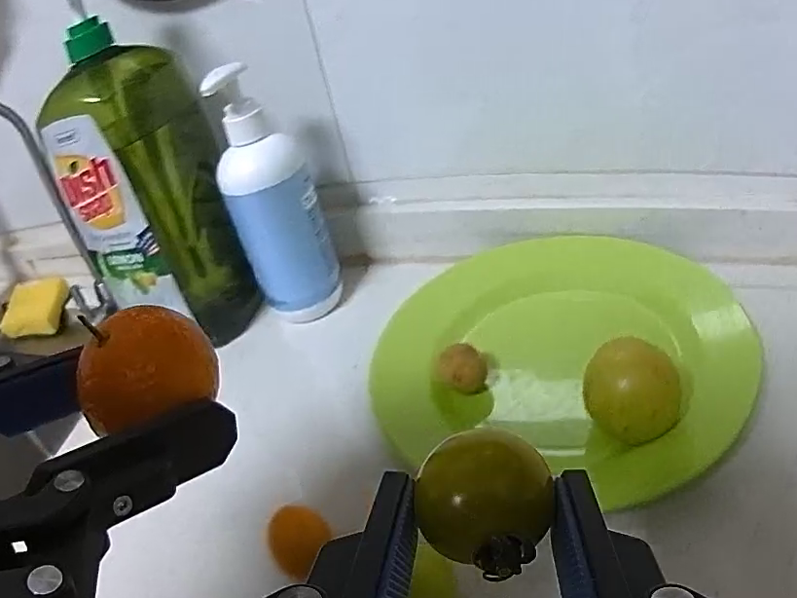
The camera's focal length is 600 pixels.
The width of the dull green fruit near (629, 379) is 0.048 meters.
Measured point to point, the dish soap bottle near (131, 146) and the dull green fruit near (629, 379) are 0.320 meters apart.
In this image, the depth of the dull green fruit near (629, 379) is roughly 0.275 meters.
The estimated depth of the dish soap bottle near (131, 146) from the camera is 0.314 meters.
